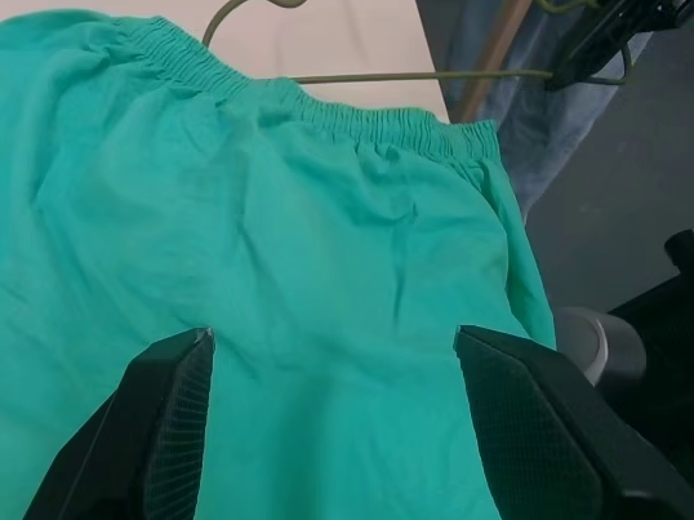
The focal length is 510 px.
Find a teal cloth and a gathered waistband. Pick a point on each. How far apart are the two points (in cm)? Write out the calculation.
Teal cloth: pixel (98, 192), depth ~ 21.9 cm
Gathered waistband: pixel (176, 52), depth ~ 27.6 cm
Offset in the image plane ~ 9.1 cm
Depth offset = 27.6 - 21.9 = 5.7 cm
Total distance = sqrt(offset in the image plane**2 + depth offset**2) = sqrt(9.1**2 + 5.7**2) = 10.7 cm
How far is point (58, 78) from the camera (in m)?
0.248
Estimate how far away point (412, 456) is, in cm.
17.9
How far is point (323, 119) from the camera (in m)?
0.273
